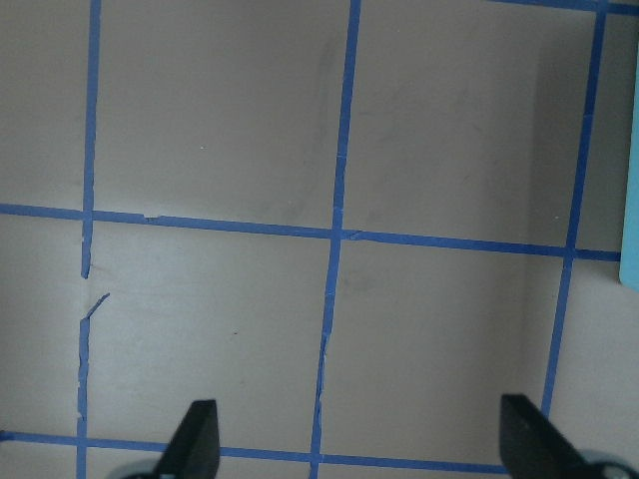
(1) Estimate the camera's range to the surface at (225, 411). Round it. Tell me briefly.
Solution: Roughly 48 cm.
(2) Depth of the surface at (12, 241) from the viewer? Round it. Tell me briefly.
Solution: I'd estimate 46 cm.
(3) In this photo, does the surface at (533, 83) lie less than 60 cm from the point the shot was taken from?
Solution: Yes
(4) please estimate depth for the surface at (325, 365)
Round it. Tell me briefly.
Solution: I'd estimate 48 cm.
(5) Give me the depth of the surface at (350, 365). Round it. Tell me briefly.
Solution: The camera is 48 cm from the surface at (350, 365).
